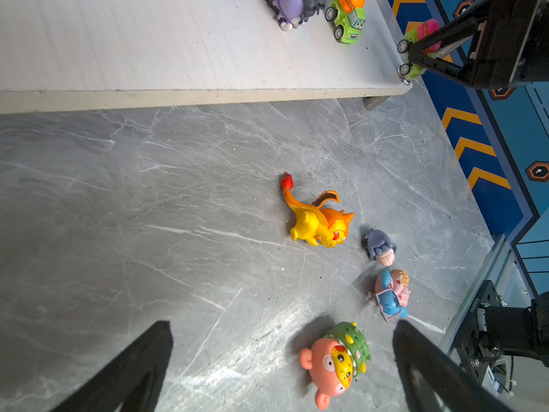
### I need to line up with the dragon @ column 322, row 224. How far sideways? (Unit: cm) Leave out the unit. Use signs: + is left.
-3.7

